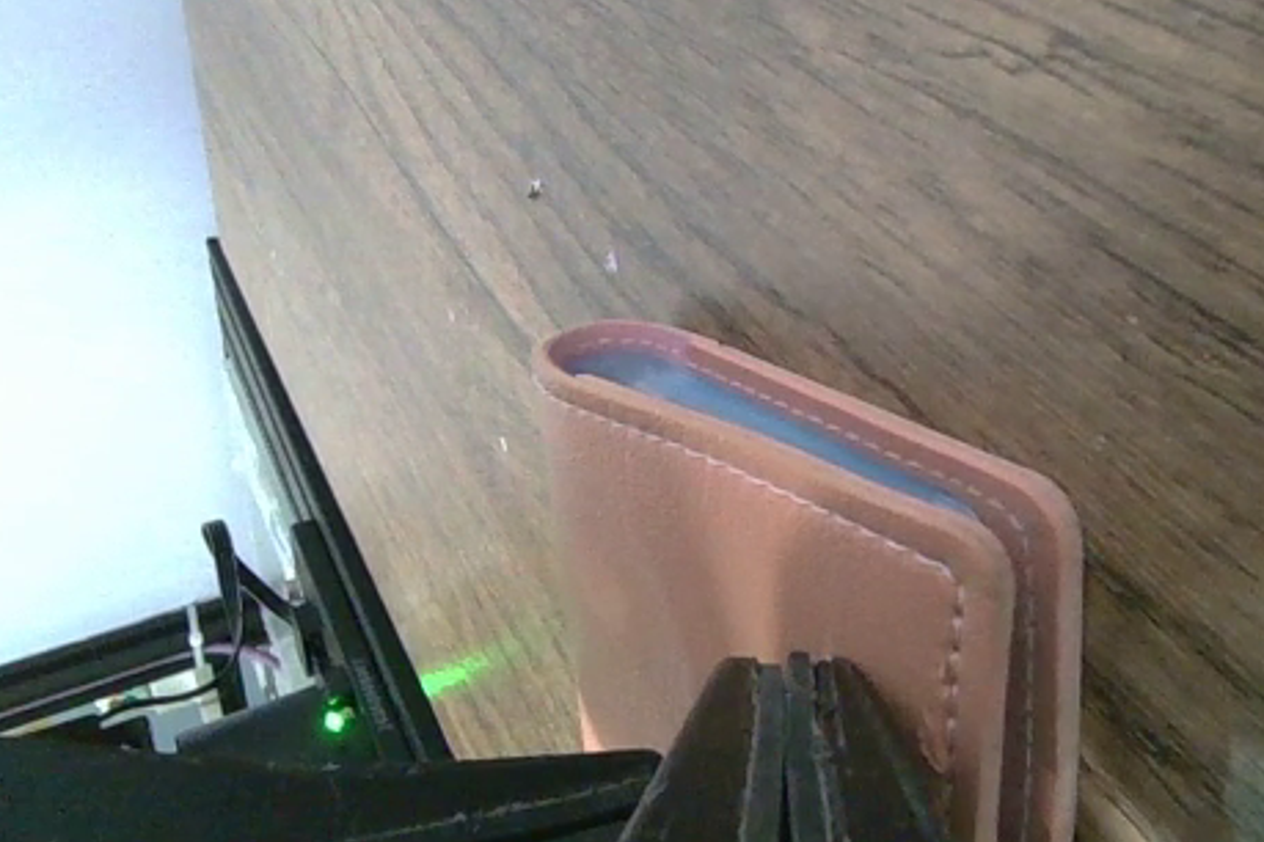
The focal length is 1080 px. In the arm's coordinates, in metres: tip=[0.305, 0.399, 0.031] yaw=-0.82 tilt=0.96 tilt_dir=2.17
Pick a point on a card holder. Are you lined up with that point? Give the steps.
Card holder: pixel (747, 510)
Where the gripper would land, going straight down: (943, 649)
Gap right in the image ~ -0.009 m
Gap up in the image ~ 0.017 m
Image right, in the arm's axes = (cos(yaw), sin(yaw)) = (cos(-0.82), sin(-0.82)) = (0.682, -0.731)
Image up, in the arm's axes = (-sin(yaw), cos(yaw)) = (0.731, 0.682)
Move = gap right * image right + gap up * image up = -0.009 * (0.682, -0.731) + 0.017 * (0.731, 0.682) = (0.006, 0.018) m
Goal = tip + move = (0.305, 0.399) + (0.006, 0.018) = (0.311, 0.417) m
Length of the move = sqrt(0.006**2 + 0.018**2) = 0.019 m
Lined up (within 0.02 m)? 0.019 < 0.02, so yes
